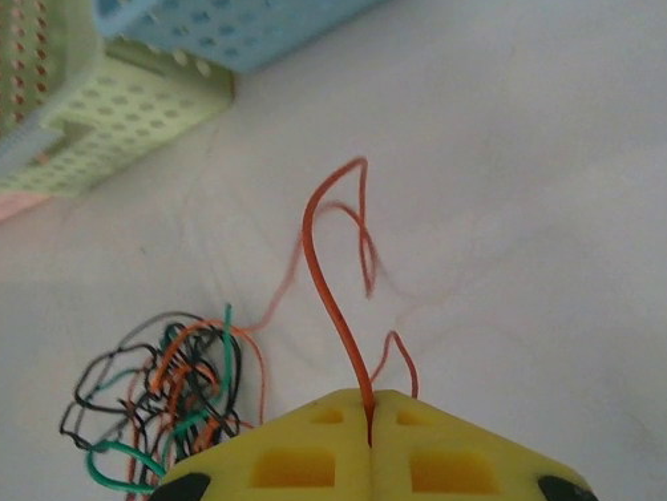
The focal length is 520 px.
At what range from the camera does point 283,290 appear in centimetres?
26.5

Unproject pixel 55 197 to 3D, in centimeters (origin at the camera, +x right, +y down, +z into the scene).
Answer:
(-22.6, -4.4, 43.6)

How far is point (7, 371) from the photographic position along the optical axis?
18.47 inches

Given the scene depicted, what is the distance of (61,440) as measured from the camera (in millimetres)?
397

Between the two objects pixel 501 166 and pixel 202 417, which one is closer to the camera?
pixel 501 166

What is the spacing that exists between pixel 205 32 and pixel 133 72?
0.041 metres

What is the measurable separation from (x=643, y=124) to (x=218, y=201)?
0.219 meters

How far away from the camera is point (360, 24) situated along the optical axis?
9.68 inches

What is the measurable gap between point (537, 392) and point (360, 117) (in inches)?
5.54

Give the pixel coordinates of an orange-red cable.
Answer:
(314, 265)

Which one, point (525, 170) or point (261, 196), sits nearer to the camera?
point (525, 170)

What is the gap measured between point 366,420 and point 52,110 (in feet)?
0.814

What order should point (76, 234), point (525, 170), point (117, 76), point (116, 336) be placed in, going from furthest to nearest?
point (76, 234) > point (116, 336) > point (117, 76) > point (525, 170)

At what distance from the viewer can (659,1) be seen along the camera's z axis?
0.539 feet

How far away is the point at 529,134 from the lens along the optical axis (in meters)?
0.190

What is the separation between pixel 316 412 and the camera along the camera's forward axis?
8.2 cm

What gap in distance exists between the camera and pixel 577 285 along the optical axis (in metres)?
0.176

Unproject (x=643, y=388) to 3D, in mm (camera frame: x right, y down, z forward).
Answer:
(99, 44, 161)
